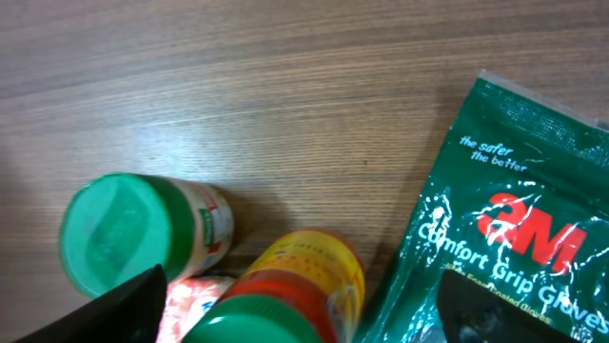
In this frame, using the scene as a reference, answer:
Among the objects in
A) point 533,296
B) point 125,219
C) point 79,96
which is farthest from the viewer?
point 79,96

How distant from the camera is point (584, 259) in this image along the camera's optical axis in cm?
17.9

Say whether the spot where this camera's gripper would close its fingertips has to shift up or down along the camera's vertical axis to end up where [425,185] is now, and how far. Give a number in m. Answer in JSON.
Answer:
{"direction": "up", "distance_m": 0.025}

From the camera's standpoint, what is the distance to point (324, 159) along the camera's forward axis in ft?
0.75

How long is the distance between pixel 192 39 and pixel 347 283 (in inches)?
9.10

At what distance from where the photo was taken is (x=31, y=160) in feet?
0.90

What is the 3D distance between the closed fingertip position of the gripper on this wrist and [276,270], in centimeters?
1.8

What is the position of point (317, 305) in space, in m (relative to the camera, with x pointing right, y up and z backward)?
(0.005, -0.042, -0.096)

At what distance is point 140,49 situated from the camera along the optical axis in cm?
26.7

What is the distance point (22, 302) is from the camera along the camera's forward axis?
0.846 ft

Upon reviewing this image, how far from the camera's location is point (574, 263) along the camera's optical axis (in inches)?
7.05

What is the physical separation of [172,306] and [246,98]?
0.16 m

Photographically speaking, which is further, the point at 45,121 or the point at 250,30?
the point at 45,121

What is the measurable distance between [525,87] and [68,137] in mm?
366

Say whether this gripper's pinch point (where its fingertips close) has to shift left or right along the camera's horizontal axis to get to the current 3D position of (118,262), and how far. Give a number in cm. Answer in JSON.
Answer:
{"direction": "left", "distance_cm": 9.1}

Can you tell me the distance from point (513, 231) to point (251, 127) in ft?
0.62

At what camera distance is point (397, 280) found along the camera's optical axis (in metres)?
0.19

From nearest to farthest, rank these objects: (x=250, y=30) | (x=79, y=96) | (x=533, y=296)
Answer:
1. (x=533, y=296)
2. (x=250, y=30)
3. (x=79, y=96)

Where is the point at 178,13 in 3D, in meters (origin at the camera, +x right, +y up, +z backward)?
(-0.106, 0.135, -0.264)

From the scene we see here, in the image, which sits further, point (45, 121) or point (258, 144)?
point (45, 121)

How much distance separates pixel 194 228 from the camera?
170mm

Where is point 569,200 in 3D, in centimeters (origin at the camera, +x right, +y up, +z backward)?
(16.1, -1.8, -18.4)

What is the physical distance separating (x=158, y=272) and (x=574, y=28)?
28.6cm

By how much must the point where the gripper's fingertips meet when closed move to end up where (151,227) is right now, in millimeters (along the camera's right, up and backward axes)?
(-73, 7, -56)

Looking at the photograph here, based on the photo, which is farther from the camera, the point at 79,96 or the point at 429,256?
the point at 79,96

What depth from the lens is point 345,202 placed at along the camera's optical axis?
8.72 inches

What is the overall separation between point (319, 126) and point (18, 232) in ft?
0.91
